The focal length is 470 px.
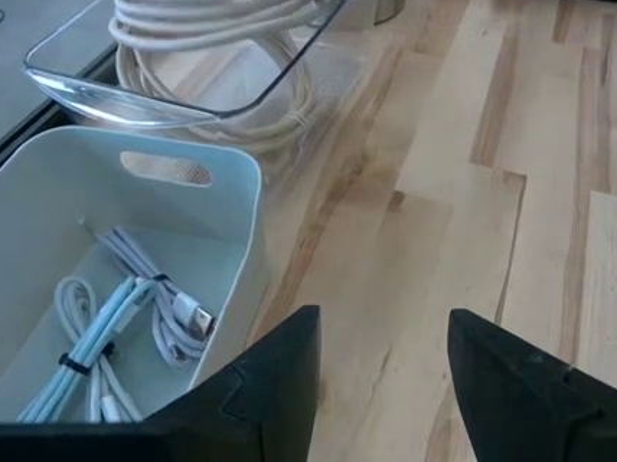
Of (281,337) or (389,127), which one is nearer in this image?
(281,337)

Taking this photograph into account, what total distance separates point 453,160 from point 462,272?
0.326ft

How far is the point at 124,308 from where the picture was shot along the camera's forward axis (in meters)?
0.25

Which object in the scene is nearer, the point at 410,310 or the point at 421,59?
the point at 410,310

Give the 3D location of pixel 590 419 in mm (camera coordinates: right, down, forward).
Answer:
(36, 24, 55)

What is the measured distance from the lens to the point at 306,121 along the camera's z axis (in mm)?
379

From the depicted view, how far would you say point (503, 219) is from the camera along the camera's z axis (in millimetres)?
304

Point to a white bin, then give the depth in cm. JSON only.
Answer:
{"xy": [94, 271], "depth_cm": 30.1}

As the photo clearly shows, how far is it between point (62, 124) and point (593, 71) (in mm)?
455

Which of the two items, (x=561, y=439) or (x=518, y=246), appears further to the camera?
(x=518, y=246)

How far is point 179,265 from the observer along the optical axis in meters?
0.30

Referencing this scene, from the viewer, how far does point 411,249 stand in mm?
296

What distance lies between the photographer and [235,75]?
16.93 inches

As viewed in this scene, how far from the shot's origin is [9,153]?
1.181 feet

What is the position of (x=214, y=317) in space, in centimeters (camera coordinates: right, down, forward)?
(-5.4, 5.0, 27.3)

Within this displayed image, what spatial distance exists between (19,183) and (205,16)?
0.460 ft

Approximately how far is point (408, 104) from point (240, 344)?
24.4 cm

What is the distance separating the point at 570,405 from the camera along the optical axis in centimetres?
5.9
